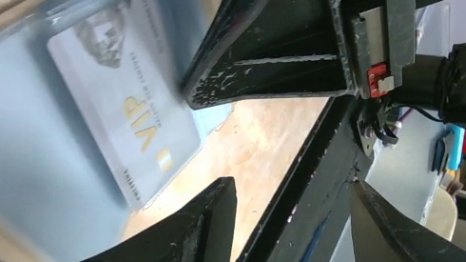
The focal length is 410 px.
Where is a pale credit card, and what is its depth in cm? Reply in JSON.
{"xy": [110, 54], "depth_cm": 16.9}
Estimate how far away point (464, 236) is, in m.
4.330
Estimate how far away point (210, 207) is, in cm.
11.1
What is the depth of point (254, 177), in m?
0.294
